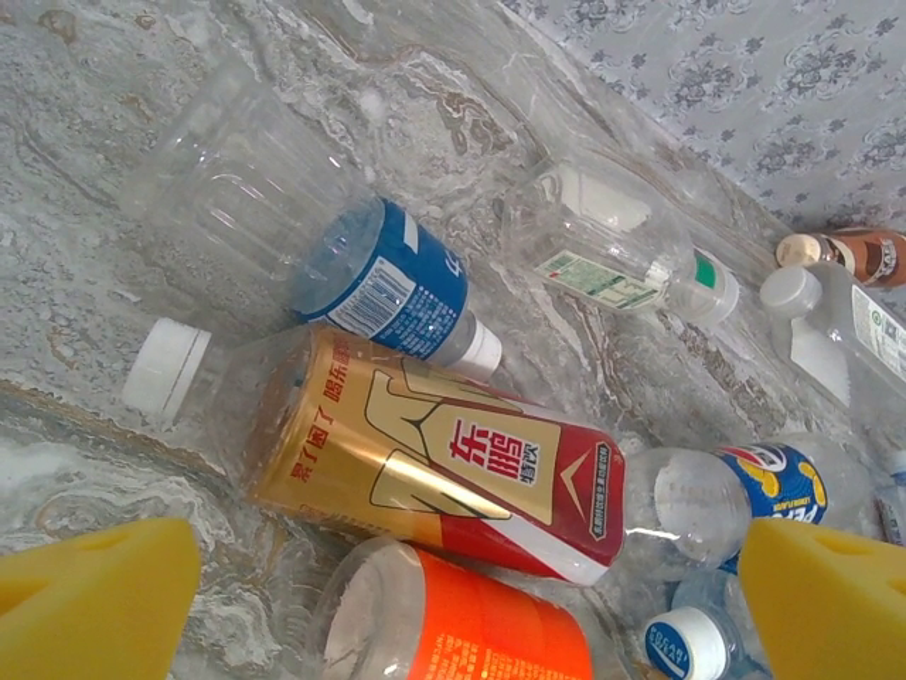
After mirroring the image top-to-bottom, is the blue-labelled bottle located at (241, 176) on the right or left side? -> left
Which side of the Pocari bottle located at (705, 638) needs a block so the blue-labelled bottle located at (241, 176) can't slide sideways into it, left or right, from the camera's view? -> left
If I add a logo on one half, which half keeps it off the Pocari bottle located at (705, 638), left or right? -> left
